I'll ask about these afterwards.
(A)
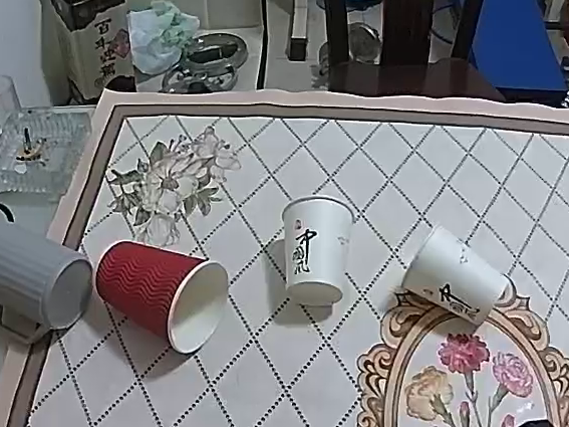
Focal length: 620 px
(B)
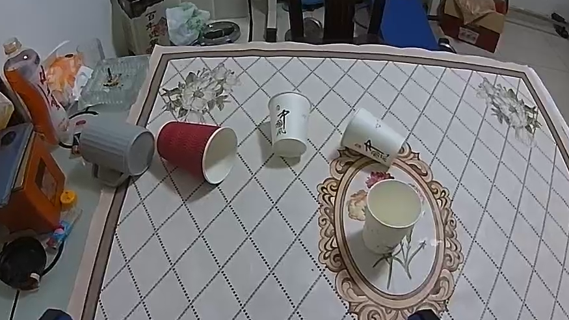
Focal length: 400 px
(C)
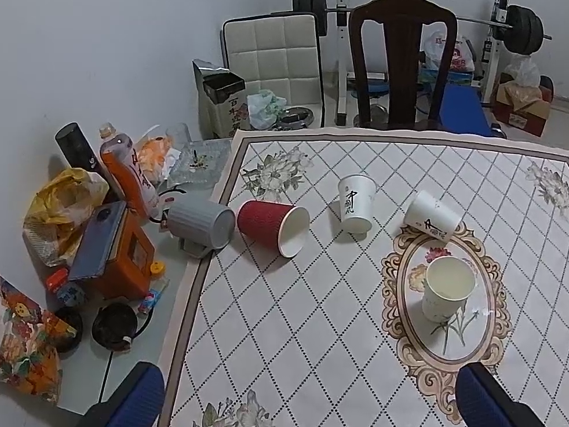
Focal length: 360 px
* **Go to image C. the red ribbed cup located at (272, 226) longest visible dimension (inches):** 5
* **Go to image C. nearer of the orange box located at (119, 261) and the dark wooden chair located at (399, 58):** orange box
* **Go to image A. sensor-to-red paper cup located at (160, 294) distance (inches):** 21
